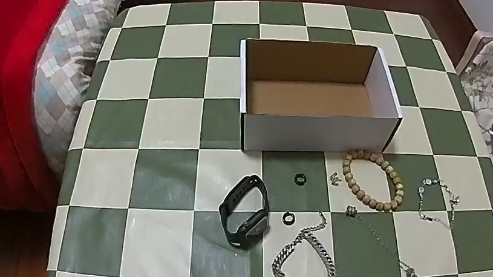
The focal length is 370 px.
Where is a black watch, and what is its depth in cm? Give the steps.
Location: (249, 232)
Edge pixels: (238, 182), (253, 244)
Span in the image = sqrt((253 - 238)^2 + (244 - 182)^2) = 64 px
Actual span ≈ 6.9 cm
Depth = focal length * actual span / span in the image = 370 * 6.9 / 64 = 39.9 cm
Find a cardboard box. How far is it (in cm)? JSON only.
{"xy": [310, 95], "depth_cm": 48.0}
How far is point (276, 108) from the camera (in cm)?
46.9
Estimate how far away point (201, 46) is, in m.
0.527
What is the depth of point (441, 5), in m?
1.350
